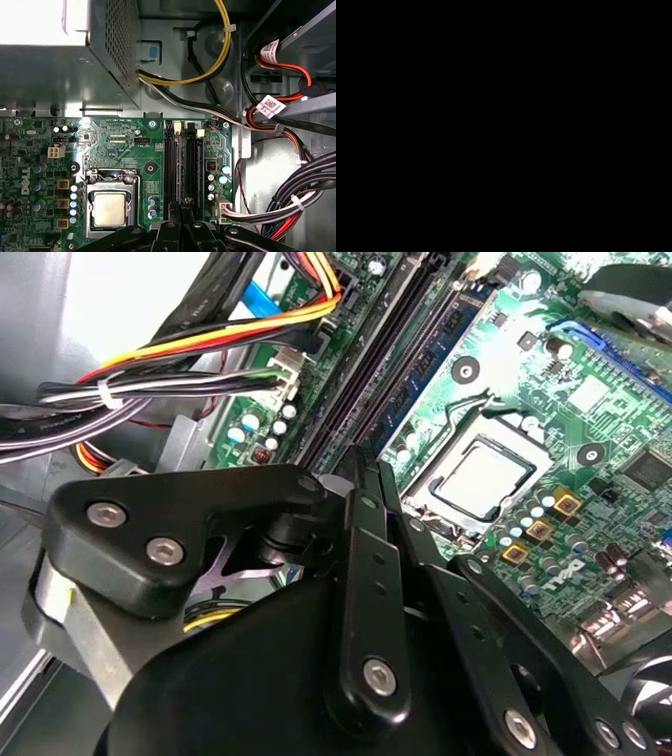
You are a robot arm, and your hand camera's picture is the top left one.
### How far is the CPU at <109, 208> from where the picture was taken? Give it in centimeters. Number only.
19.6

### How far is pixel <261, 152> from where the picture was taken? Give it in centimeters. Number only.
22.2

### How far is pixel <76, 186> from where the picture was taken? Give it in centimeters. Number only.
19.6

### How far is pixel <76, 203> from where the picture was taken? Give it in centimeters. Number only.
19.5

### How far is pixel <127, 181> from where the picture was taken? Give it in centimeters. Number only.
20.0

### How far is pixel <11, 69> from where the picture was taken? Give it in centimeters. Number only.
8.9

